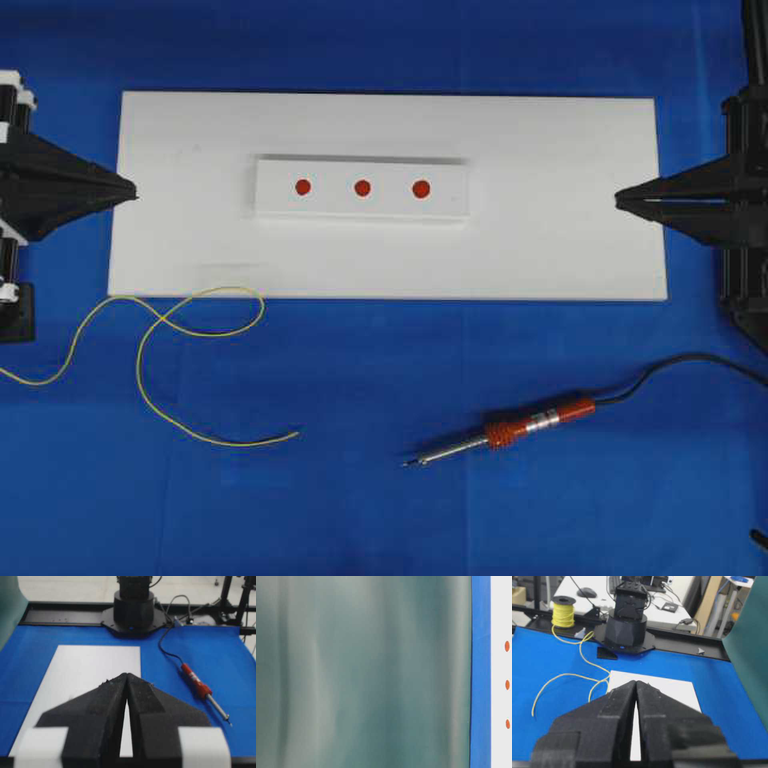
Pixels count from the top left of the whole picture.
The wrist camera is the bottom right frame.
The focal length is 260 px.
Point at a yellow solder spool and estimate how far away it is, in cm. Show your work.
Pixel: (563, 610)
Edges: (562, 627), (564, 596)
Span in pixels = √((564 − 562)² + (627 − 596)²) = 31 px
Real span ≈ 9.8 cm
Depth = focal length × real span / span in pixels = 260 × 9.8 / 31 = 82.2 cm
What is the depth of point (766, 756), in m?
0.508
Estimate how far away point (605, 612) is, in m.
1.042
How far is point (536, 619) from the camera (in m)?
0.867
